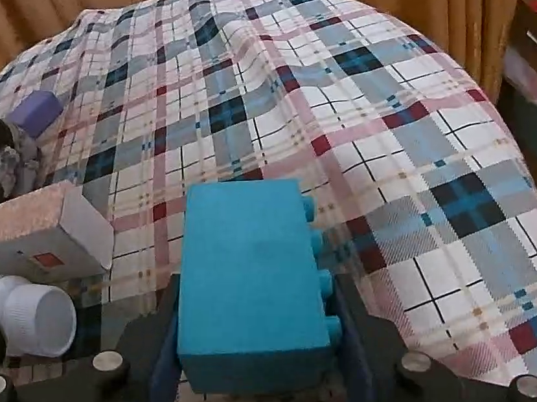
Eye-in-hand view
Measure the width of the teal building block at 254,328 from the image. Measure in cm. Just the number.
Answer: 4.1
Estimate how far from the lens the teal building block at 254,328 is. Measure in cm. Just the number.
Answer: 9.4
